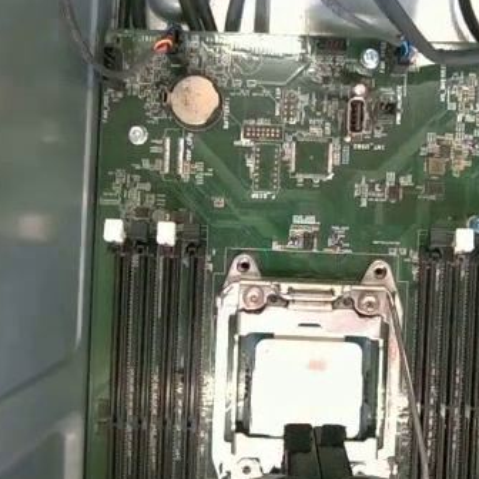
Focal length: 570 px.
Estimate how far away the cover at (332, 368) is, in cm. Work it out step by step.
True span ≈ 7.9 cm
Edges: (214, 377), (406, 363)
Span in pixels = √((406 − 214)² + (377 − 363)²) = 193 px
Depth = focal length × true span / span in pixels = 570 × 7.9 / 193 = 23.3 cm
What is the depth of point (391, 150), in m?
0.233
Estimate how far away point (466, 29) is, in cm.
24.5
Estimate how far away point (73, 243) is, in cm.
22.0
